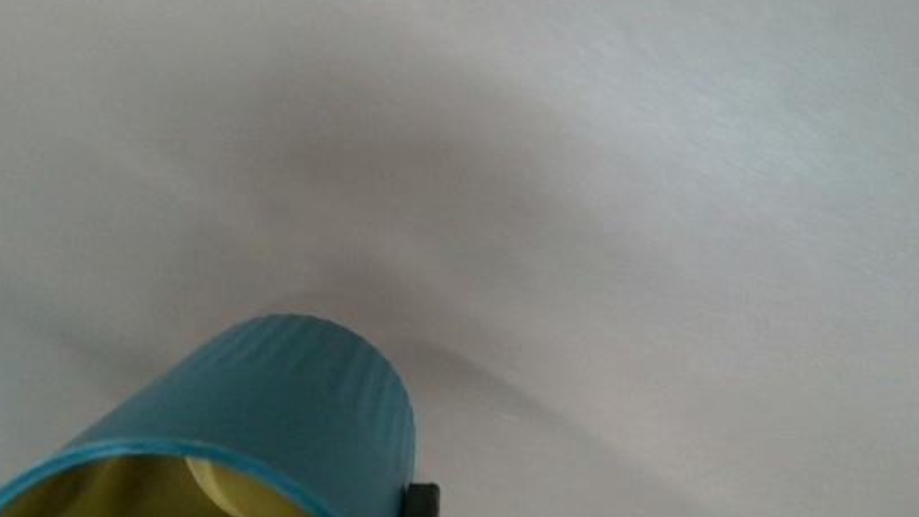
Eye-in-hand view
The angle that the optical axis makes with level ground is 76 degrees.
